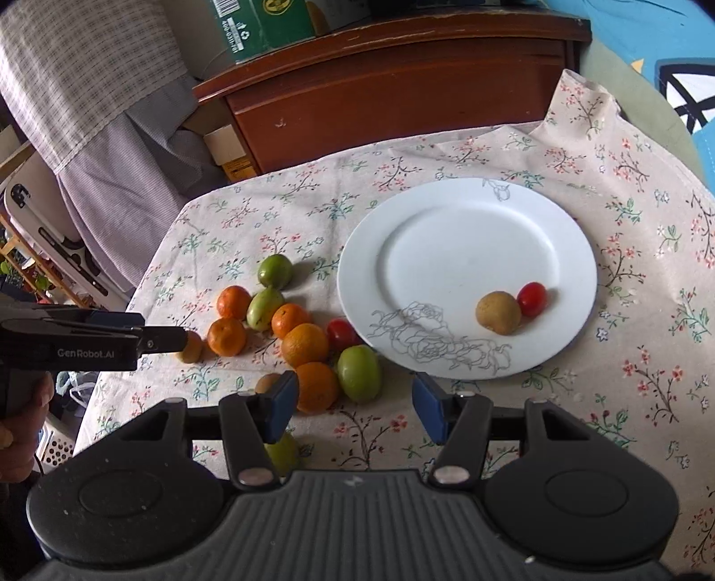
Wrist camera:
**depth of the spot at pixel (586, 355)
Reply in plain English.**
Measured from the camera, the spot at pixel (586, 355) is 17.7 cm away.

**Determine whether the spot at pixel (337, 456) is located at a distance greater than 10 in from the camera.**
Nope

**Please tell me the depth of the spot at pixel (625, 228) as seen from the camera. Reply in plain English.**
In this image, the depth of the spot at pixel (625, 228) is roughly 22.5 cm.

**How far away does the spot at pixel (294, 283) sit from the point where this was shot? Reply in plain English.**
Looking through the camera, the spot at pixel (294, 283) is about 29.2 cm away.

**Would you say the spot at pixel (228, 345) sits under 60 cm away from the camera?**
Yep

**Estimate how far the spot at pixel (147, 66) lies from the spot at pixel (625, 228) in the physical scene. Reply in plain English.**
The spot at pixel (147, 66) lies at a distance from the spot at pixel (625, 228) of about 76.5 cm.

